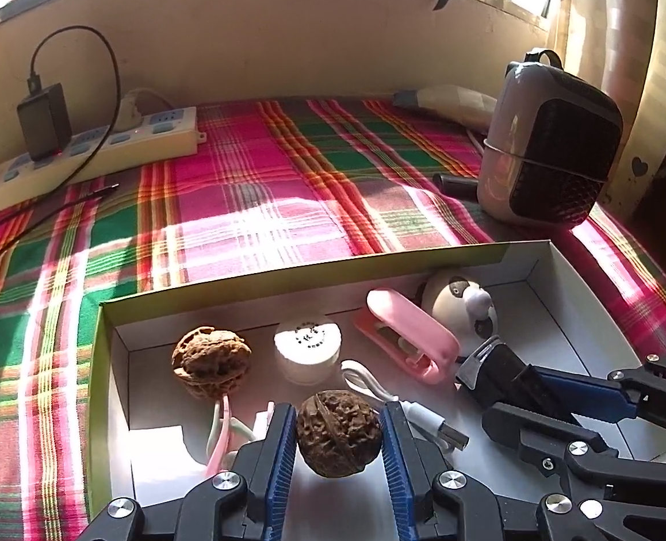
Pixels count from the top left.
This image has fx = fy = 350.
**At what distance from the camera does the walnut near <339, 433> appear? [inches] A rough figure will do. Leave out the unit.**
4

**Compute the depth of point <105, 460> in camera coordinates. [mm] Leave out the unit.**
88

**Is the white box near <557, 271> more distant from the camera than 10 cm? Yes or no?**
Yes.

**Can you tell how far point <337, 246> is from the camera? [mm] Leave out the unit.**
213

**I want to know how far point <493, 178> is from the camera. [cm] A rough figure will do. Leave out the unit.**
24

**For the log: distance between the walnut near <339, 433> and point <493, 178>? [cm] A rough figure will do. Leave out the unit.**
22

